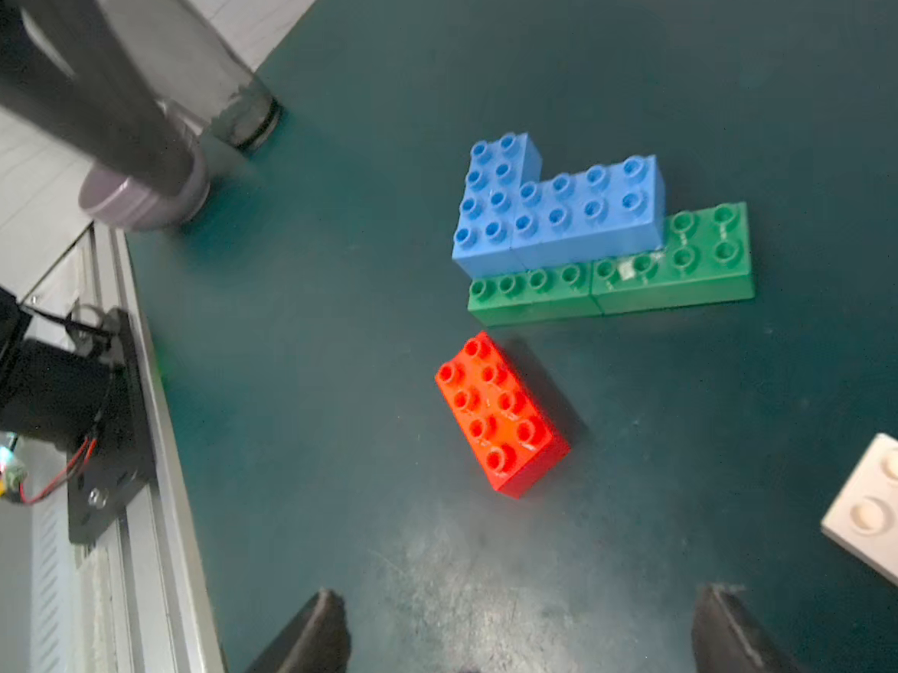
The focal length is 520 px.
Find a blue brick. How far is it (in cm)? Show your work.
Pixel: (594, 213)
Edges: (513, 225), (664, 199)
Size in pixels = √((664 - 513)² + (225 - 199)²) = 153 px
True size ≈ 6.7 cm
Depth = focal length × true size / size in pixels = 520 × 6.7 / 153 = 22.8 cm
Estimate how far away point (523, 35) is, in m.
0.367
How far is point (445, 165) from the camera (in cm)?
34.4
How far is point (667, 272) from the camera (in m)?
0.217
